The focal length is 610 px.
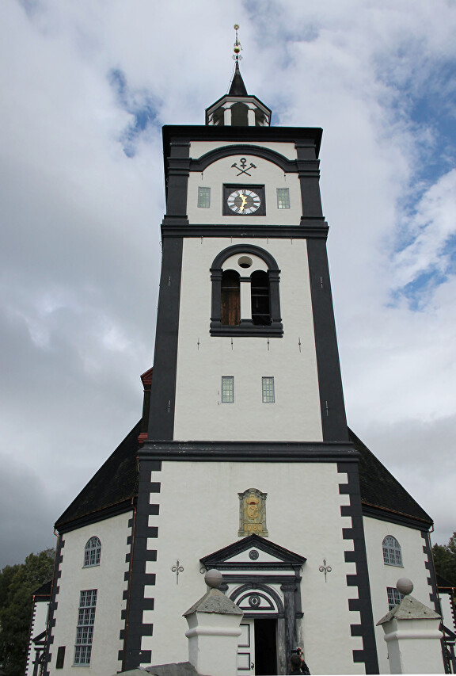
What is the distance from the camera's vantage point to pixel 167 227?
20625 millimetres

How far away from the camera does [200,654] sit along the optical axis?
834cm

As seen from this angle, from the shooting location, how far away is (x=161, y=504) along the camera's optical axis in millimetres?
15594

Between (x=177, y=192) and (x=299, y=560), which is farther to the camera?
(x=177, y=192)

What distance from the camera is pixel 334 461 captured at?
1633cm

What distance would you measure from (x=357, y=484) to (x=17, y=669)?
4482 centimetres

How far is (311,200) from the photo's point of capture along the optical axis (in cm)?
2158

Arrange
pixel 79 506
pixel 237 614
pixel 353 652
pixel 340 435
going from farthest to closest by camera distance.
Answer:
pixel 79 506 > pixel 340 435 > pixel 353 652 > pixel 237 614

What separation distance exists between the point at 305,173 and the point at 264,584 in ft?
47.0

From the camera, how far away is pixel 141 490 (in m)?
15.7

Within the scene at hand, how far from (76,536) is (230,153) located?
14685 millimetres

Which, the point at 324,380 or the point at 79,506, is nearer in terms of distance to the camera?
the point at 324,380

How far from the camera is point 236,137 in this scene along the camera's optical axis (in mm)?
23156

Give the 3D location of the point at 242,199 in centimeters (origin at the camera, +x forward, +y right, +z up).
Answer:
(2169, 52, 494)

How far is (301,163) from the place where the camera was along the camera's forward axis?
2259 cm

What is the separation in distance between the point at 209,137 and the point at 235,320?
7.90 meters

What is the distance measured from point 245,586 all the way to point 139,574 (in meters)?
2.58

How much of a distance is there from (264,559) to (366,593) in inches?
101

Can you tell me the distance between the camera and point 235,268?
2006 centimetres

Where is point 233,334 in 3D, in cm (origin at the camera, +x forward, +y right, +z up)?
(1841, 16, 12)

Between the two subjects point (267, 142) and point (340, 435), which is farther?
point (267, 142)

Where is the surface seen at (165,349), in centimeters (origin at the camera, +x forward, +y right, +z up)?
(1819, -186, -33)

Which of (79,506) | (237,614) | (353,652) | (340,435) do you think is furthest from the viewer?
(79,506)
